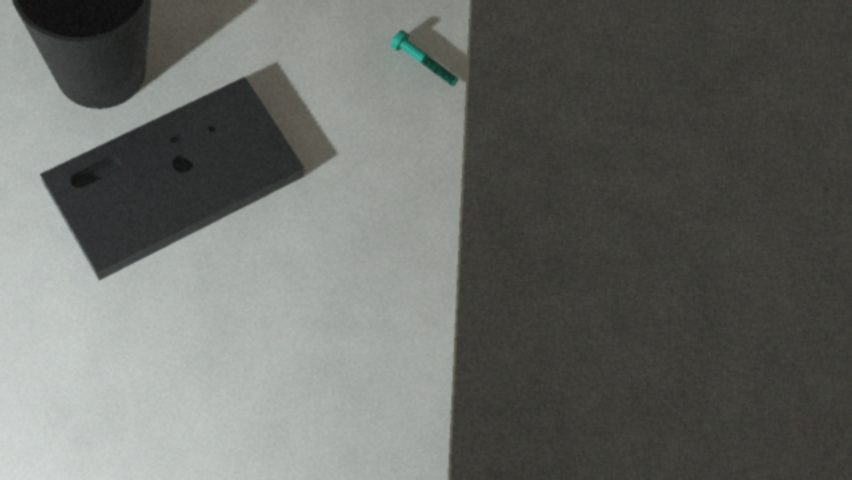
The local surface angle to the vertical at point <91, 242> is 90 degrees.
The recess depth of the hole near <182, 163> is 0.012 m.
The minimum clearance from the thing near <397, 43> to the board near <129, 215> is 0.107 m.
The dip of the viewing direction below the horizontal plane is 65 degrees.
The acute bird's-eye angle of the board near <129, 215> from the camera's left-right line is 32 degrees.
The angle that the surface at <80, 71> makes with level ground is 83 degrees.
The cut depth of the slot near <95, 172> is 0.011 m.
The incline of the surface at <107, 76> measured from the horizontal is 83 degrees.
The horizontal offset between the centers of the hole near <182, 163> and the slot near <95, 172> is 0.058 m.
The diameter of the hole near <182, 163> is 0.014 m.
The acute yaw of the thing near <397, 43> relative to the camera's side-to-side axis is 39 degrees.
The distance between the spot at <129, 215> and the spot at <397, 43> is 0.231 m.
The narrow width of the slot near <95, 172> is 0.012 m.
